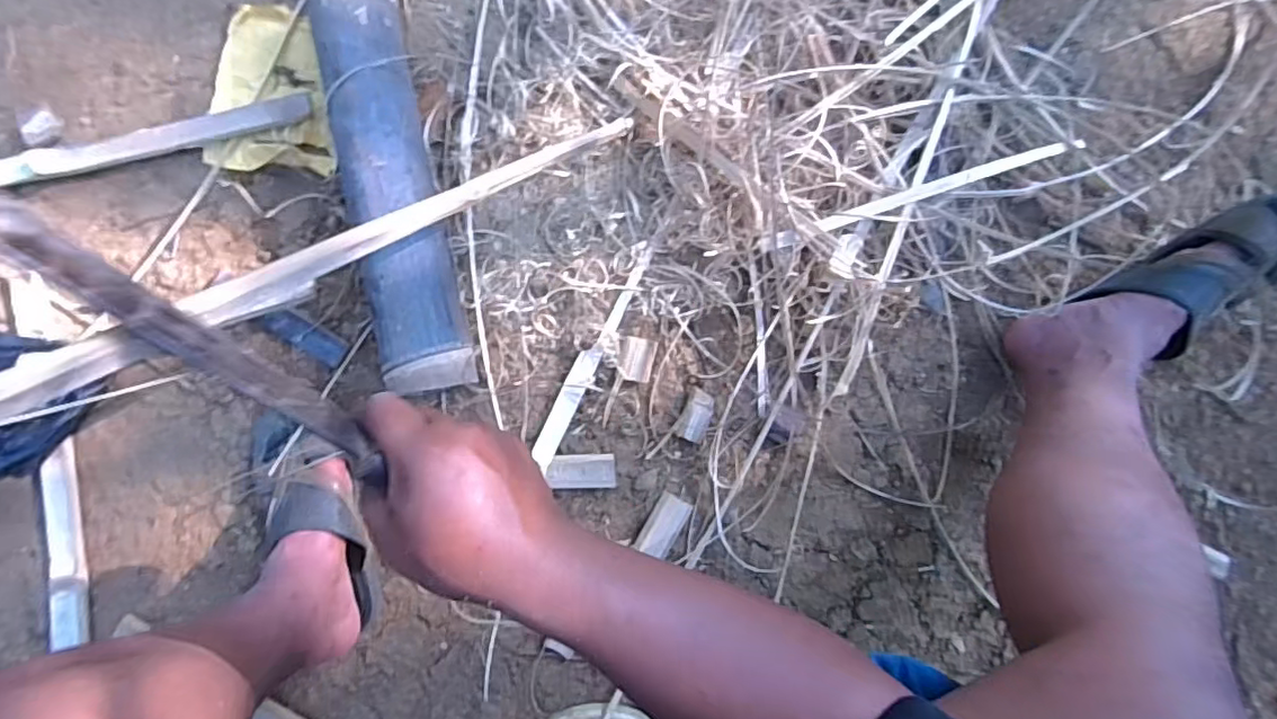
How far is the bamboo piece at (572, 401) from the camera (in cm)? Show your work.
Edge pixels: (597, 345), (536, 462)
Physical size ≈ 14.8 cm
Size in the image = √((597 - 536)² + (462 - 345)²) = 132 px
Focal length ≈ 630 px
Depth = focal length × physical size / size in the image = 630 × 14.8 / 132 = 70.6 cm
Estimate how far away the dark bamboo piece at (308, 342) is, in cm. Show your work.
Edge pixels: (263, 315), (343, 359)
Physical size ≈ 10.2 cm
Size in the image = √((343 - 263)² + (359 - 315)²) = 91 px
Depth = focal length × physical size / size in the image = 630 × 10.2 / 91 = 70.6 cm
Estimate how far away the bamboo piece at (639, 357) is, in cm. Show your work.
Edge pixels: (639, 337), (630, 381)
Physical size ≈ 5.2 cm
Size in the image = √((639 - 630)² + (381 - 337)²) = 45 px
Depth = focal length × physical size / size in the image = 630 × 5.2 / 45 = 72.8 cm
